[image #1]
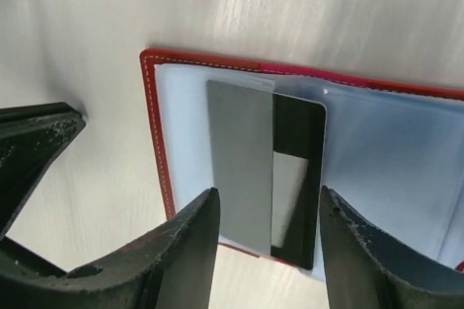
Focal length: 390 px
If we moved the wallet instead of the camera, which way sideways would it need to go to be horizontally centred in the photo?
left
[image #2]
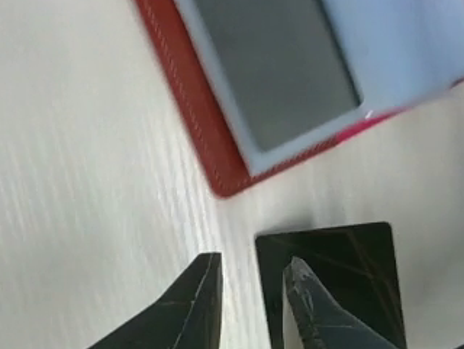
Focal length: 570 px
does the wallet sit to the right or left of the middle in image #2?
right
